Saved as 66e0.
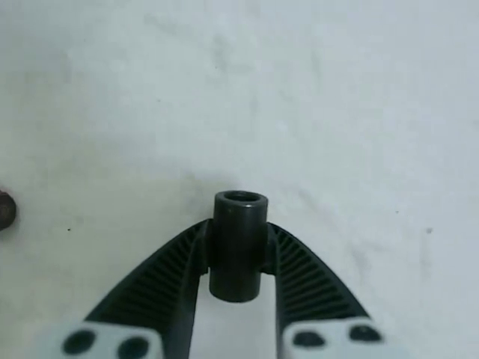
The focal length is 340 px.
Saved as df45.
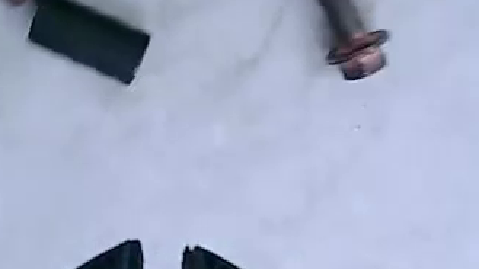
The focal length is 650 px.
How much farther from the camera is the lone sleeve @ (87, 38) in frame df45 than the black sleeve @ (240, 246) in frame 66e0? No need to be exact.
3 inches
